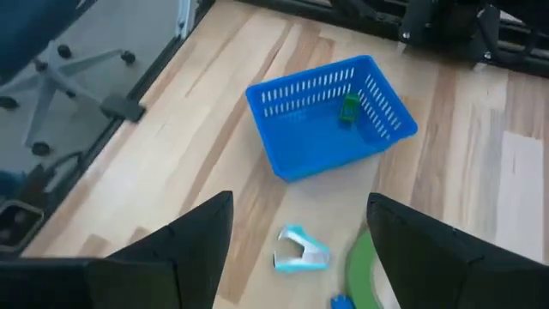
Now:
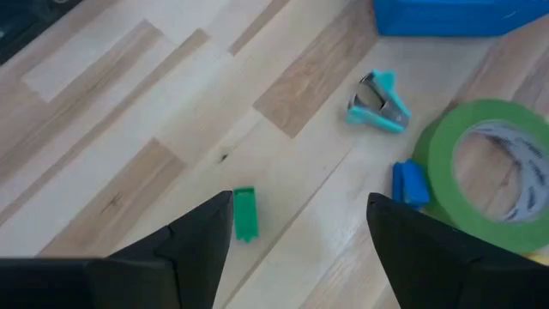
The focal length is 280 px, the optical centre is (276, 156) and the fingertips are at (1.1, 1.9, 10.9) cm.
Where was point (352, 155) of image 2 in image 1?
[294, 304]
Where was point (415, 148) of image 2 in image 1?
[344, 276]
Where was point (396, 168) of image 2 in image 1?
[332, 303]
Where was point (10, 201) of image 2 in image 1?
out of view
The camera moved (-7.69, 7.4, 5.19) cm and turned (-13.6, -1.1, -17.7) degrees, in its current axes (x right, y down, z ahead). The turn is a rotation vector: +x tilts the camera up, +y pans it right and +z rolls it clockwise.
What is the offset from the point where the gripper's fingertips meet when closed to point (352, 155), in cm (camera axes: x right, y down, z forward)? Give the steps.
In image 1: (294, 304)
Lens distortion: small
Corrected for the turn = (294, 304) rotated by (13.6, 1.1, 17.7) degrees = (265, 227)
Parallax in x = 265 - 352 = -87 px
Pixels from centre = 265 - 276 = -11 px
Depth = (focal length * move right - pixels from centre * move ahead) / parallax = (280 * (-7.69) - (-11) * 5.19) / (-87) = (-2153.2 - (-57.09)) / (-87) = -2096.11 / (-87) = 24.1 cm
Right of the camera = (x - centre x) * depth / focal length = (352 - 276) * 24.1 / 280 = 6.5 cm
Down from the camera = (y - centre y) * depth / focal length = (155 - 156) * 24.1 / 280 = -0.1 cm
From the fingertips = (right, down, depth) - fingertips = (6.5, -0.1, 24.1) - (1.1, 1.9, 10.9) = (5.4, -2.0, 13.2) cm
Would closing now pinch that exact spot? no
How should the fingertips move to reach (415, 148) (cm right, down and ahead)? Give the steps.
In image 1: (344, 276)
Lens distortion: small
Corrected for the turn = (344, 276) rotated by (13.6, 1.1, 17.7) degrees = (317, 219)
Parallax in x = 317 - 415 = -98 px
Pixels from centre = 317 - 276 = 41 px
Depth = (focal length * move right - pixels from centre * move ahead) / parallax = (280 * (-7.69) - 41 * 5.19) / (-98) = (-2153.2 - 212.79) / (-98) = -2365.99 / (-98) = 24.1 cm
Right of the camera = (x - centre x) * depth / focal length = (415 - 276) * 24.1 / 280 = 12.0 cm
Down from the camera = (y - centre y) * depth / focal length = (148 - 156) * 24.1 / 280 = -0.7 cm
From the fingertips = (right, down, depth) - fingertips = (12.0, -0.7, 24.1) - (1.1, 1.9, 10.9) = (10.9, -2.6, 13.2) cm
Would closing now pinch that exact spot? no
